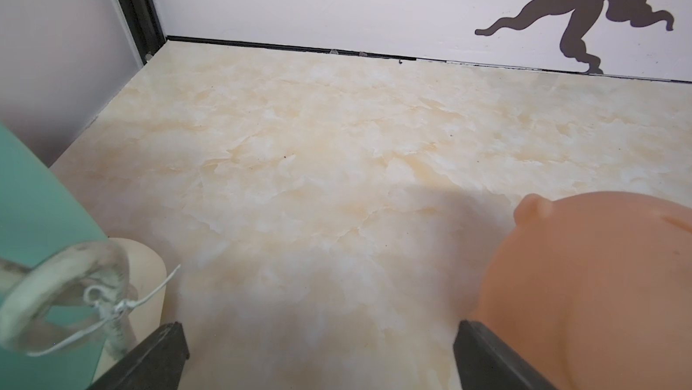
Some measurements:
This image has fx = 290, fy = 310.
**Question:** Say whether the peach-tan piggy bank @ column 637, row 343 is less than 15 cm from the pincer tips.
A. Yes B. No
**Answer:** A

